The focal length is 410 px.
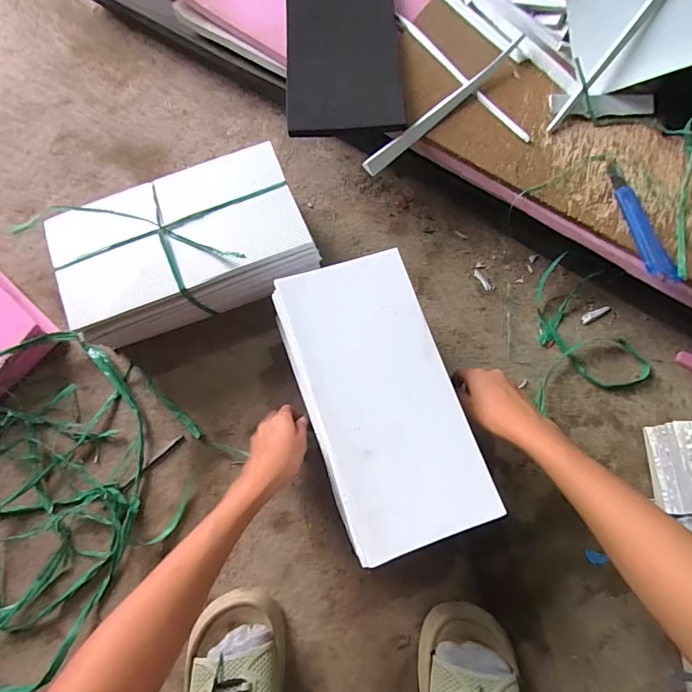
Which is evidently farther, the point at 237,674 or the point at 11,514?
the point at 11,514

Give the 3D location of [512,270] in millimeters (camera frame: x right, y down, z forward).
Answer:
(237, -108, 587)

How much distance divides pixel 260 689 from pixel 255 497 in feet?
0.683

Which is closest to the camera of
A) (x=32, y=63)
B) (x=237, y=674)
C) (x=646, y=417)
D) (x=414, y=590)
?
(x=237, y=674)

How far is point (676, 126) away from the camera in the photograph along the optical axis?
53.5cm

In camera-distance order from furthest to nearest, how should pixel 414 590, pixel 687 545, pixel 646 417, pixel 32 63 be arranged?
1. pixel 32 63
2. pixel 646 417
3. pixel 414 590
4. pixel 687 545

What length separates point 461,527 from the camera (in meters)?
0.376

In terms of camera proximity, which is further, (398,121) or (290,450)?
(398,121)

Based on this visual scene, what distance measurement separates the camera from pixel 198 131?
657 millimetres

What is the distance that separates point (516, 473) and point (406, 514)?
20.3cm

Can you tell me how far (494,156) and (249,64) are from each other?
0.390 meters

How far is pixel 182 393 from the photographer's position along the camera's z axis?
1.771 feet

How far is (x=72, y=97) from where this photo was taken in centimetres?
68.3

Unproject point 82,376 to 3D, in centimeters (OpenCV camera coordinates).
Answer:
(-35.7, 4.2, 55.9)

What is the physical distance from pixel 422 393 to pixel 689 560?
8.74 inches

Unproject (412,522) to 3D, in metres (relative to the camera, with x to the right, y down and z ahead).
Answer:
(0.061, 0.163, 0.379)

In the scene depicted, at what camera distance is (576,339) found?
1.828 feet

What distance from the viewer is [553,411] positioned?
1.756 ft

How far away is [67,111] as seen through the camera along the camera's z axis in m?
0.673

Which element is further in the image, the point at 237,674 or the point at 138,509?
the point at 138,509

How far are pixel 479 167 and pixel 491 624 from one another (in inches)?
21.03

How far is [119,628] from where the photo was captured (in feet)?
0.901

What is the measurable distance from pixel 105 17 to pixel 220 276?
622mm
